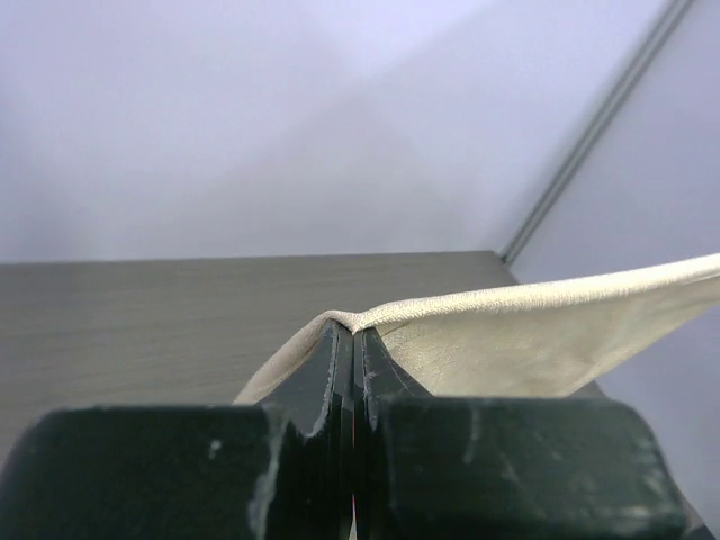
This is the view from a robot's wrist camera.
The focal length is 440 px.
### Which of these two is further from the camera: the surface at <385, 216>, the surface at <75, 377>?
the surface at <385, 216>

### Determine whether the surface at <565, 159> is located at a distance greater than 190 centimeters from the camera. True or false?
false

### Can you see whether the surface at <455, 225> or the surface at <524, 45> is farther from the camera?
the surface at <455, 225>

